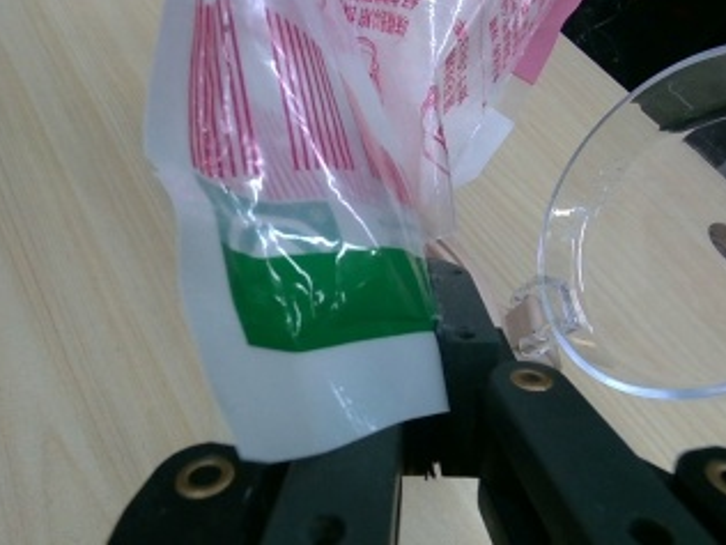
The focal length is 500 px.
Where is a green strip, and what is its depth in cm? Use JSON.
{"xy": [318, 300], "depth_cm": 7.2}
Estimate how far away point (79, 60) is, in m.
0.29
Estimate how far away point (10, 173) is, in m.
0.23
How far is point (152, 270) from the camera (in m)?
0.23
